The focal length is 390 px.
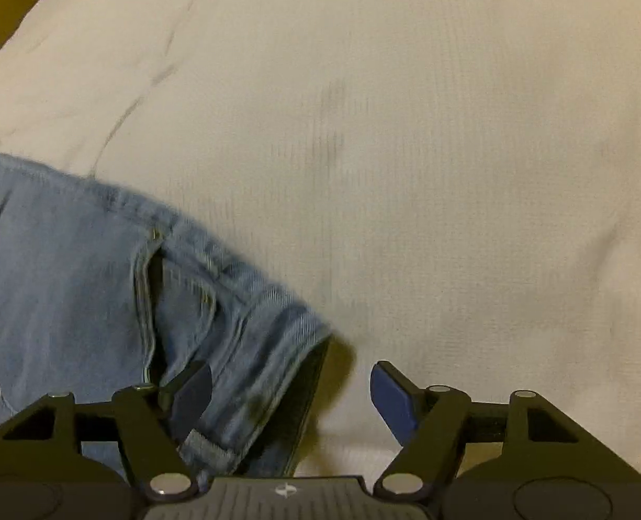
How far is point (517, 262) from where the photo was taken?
0.18m

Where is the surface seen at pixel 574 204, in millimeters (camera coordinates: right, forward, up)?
(129, 170, 30)

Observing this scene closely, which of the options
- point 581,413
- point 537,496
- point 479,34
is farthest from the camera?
point 479,34

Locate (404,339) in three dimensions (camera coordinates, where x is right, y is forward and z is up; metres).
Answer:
(0.042, 0.192, -0.039)

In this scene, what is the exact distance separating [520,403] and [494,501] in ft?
0.14

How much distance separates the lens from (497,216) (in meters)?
0.18

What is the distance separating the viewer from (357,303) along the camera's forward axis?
202 millimetres

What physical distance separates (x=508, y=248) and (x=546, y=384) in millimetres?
71

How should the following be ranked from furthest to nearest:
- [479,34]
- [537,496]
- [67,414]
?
[479,34] → [67,414] → [537,496]

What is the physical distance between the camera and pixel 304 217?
214 mm

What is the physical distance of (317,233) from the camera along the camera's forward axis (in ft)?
0.69

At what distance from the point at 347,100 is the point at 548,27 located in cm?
14.2

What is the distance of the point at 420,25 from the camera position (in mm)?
216

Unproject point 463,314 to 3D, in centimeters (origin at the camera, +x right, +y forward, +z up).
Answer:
(7.1, 18.7, -2.6)

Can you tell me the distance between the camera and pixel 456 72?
0.658 ft

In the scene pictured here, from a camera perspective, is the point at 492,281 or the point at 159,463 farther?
the point at 492,281

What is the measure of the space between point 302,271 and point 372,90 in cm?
11.2

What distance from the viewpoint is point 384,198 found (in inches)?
7.92

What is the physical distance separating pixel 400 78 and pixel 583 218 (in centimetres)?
12.6

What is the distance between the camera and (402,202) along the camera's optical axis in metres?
0.20

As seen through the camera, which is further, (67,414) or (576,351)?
(576,351)

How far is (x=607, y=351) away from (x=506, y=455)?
0.15 meters

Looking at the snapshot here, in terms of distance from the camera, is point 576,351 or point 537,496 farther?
point 576,351
